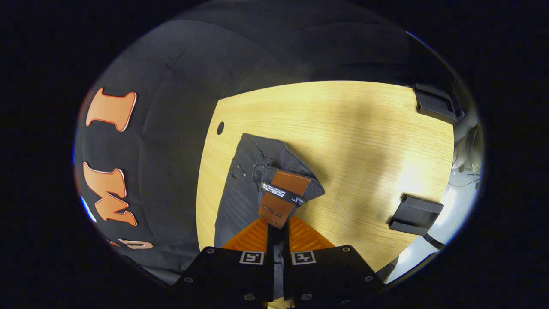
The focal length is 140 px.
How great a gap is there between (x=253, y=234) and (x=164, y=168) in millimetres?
546

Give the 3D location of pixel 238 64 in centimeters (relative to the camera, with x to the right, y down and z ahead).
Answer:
(-17.9, -51.7, 50.3)

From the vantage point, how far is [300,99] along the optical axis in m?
0.267

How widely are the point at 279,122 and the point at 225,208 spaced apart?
1.043 feet

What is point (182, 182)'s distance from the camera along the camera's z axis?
511 millimetres

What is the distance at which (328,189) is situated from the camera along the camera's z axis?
205 millimetres

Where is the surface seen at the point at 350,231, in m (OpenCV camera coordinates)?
(0.119, 0.132, 0.163)

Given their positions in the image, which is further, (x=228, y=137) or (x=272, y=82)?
(x=272, y=82)

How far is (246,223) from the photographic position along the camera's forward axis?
301 millimetres

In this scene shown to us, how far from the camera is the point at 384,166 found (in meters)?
0.151

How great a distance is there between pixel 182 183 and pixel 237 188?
0.371m

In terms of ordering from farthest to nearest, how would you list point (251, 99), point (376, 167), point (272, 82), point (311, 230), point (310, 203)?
point (272, 82) → point (251, 99) → point (310, 203) → point (376, 167) → point (311, 230)

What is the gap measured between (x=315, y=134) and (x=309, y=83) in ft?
0.457

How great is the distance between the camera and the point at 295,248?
0.245 ft

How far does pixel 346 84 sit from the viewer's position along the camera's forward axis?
199 mm

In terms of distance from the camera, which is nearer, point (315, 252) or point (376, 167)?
point (315, 252)

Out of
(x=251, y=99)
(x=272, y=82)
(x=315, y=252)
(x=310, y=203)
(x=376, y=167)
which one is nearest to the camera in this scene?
(x=315, y=252)

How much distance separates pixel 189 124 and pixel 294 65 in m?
0.619

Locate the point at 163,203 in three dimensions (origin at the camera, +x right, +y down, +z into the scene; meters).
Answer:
(-0.515, 0.236, 0.442)

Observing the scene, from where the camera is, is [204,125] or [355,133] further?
[204,125]

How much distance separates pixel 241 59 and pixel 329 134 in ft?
2.079

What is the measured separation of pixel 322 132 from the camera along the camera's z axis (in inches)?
8.91

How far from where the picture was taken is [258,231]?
0.102 m
